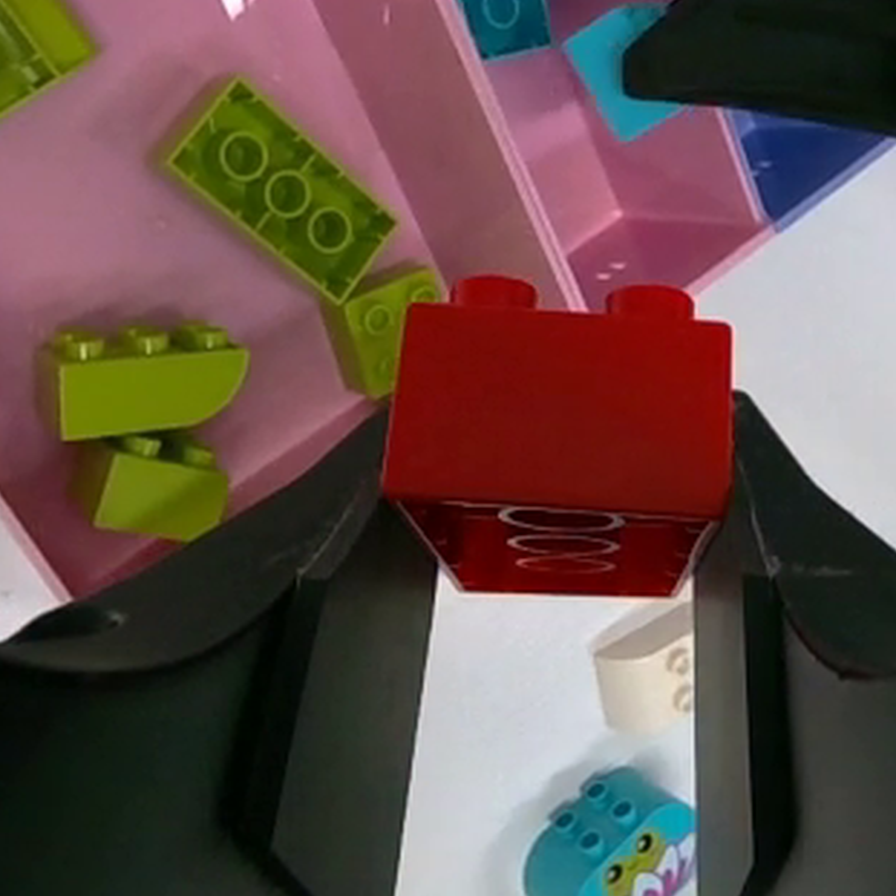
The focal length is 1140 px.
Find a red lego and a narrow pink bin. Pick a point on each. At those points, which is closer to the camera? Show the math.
Red lego: pixel (560, 439), depth ≈ 10.5 cm
Narrow pink bin: pixel (658, 208), depth ≈ 39.2 cm
Compare the depths: 10.5 < 39.2
Closer to the camera: red lego
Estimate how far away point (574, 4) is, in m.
0.368
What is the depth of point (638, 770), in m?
0.440
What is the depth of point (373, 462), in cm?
11.4
